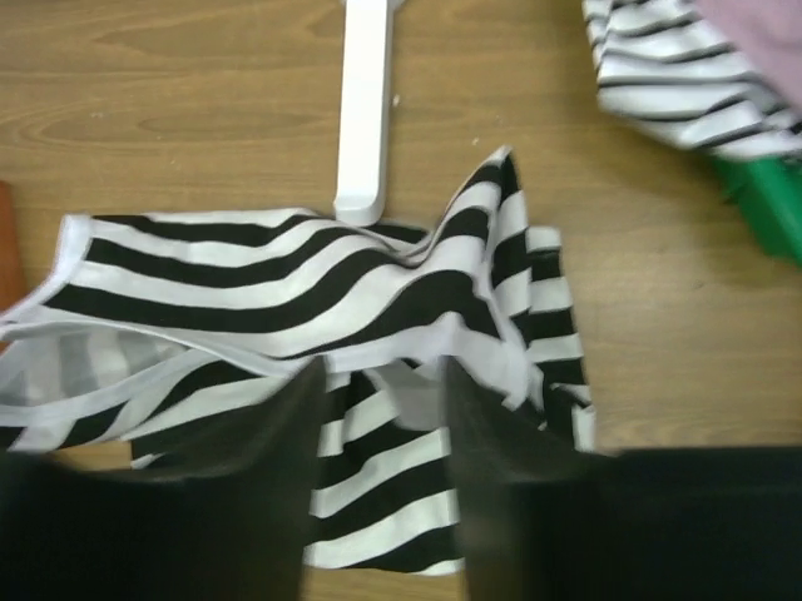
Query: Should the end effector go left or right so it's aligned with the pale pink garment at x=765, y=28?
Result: right
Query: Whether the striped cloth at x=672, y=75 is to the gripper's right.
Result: Yes.
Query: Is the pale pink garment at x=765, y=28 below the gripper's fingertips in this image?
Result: No.
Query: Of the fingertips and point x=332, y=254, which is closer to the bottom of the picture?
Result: The fingertips.
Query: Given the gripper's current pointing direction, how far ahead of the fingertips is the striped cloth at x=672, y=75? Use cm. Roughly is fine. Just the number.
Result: 16
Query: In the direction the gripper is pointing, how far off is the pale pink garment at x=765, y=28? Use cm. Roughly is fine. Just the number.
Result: 19
